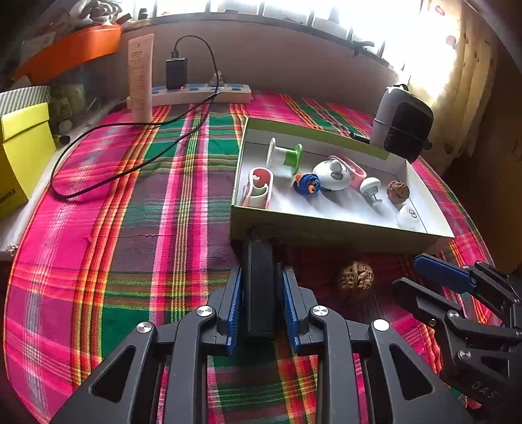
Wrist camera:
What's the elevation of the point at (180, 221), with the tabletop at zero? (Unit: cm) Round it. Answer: Around 0 cm.
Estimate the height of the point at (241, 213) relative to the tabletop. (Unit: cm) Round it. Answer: Around 3 cm.
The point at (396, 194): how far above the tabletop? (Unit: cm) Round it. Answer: Around 2 cm.
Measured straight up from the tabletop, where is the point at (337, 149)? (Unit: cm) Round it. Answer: Around 2 cm.
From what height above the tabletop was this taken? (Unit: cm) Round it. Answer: Around 13 cm.
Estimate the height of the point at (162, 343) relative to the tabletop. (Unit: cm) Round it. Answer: Around 4 cm.
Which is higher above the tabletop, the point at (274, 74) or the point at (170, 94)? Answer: The point at (274, 74).
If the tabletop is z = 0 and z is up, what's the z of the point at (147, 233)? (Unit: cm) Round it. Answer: Around 0 cm.
